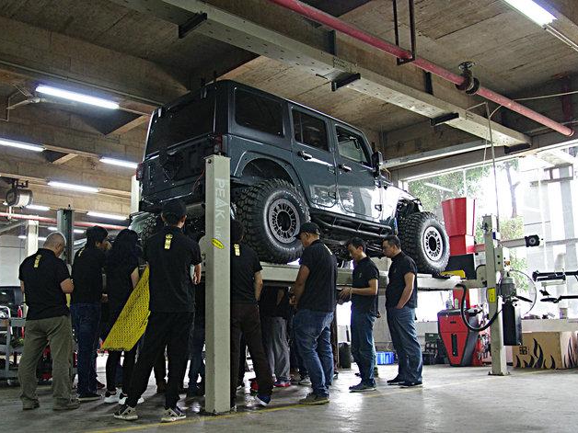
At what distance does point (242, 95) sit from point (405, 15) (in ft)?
12.2

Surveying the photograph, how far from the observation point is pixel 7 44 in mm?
7993

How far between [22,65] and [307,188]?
4.36 metres

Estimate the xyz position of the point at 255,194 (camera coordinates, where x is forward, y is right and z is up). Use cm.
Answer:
(586, -33, 22)

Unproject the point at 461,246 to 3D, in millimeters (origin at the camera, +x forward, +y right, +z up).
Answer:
(10718, 3067, -540)

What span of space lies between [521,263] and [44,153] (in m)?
18.1

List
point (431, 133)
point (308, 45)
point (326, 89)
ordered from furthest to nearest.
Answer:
point (431, 133)
point (326, 89)
point (308, 45)

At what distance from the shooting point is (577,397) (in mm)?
6170

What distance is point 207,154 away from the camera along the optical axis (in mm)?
5909

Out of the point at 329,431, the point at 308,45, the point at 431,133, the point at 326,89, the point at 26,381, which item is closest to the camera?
the point at 329,431

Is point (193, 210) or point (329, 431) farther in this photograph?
point (193, 210)

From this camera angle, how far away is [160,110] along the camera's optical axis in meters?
6.82

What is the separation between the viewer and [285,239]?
20.2ft

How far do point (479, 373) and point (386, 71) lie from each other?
4.95 m

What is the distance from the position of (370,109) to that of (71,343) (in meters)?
8.53

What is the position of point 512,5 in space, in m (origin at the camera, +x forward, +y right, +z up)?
(6.47, 2.39, 2.26)

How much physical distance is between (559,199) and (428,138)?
5.02 m

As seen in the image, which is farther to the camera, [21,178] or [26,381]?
[21,178]

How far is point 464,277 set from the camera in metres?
9.33

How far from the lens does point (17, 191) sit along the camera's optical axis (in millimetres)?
13954

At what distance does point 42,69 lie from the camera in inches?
324

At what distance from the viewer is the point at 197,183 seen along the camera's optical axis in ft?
19.1
